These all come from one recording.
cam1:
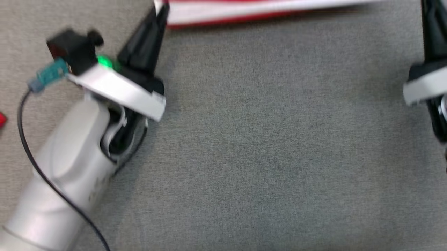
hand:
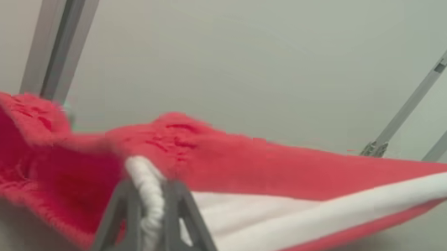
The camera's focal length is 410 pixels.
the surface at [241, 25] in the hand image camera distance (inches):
26.6
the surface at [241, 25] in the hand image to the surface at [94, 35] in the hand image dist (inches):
9.7
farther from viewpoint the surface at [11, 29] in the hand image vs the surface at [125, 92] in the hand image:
surface at [125, 92] in the hand image
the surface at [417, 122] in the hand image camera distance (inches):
48.7
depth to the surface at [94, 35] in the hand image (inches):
20.7
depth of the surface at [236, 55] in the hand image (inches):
27.8
